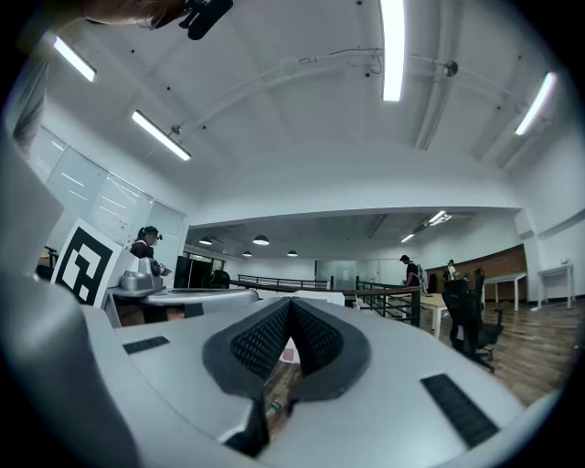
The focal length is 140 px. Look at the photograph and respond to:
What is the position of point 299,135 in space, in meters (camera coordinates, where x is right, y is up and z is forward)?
(0.111, 1.970, 2.454)

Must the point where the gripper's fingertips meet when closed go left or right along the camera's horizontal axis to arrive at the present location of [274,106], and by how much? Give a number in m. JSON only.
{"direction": "left", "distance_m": 0.323}

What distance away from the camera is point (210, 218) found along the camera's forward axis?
9.581 feet

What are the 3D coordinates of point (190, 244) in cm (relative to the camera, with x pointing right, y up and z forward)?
(-413.8, -45.2, 478.8)

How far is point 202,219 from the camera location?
3.00m

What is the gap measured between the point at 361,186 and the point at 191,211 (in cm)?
388.6

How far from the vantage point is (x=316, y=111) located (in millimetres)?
1920

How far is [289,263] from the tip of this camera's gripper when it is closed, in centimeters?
633.9

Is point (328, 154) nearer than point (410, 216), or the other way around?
point (328, 154)

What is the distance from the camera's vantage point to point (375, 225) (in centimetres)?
480.6

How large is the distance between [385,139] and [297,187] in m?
2.07

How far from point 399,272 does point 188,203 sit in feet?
25.27

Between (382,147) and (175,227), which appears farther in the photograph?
(175,227)

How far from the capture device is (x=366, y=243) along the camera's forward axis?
560.5cm

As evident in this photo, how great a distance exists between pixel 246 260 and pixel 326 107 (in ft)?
22.92

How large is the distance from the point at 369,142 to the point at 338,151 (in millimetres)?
665

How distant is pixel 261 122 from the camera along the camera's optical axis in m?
2.16

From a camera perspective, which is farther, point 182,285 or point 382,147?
point 382,147

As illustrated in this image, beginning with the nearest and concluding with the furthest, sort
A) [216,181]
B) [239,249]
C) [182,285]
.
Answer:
[182,285], [216,181], [239,249]

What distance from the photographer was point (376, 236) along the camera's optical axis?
5648 mm

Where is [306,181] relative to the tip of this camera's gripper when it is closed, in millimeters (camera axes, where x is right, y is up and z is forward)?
(238, 987, 2290)

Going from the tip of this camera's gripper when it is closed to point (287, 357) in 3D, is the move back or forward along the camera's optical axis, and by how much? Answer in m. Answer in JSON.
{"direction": "forward", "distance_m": 0.558}

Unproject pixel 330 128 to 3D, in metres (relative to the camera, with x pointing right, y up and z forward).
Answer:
(0.694, 1.993, 2.214)

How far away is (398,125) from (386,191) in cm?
140.0

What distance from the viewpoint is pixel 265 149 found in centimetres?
279.6

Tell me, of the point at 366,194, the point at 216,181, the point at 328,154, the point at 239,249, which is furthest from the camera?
the point at 239,249

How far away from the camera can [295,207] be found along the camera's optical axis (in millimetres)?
2278
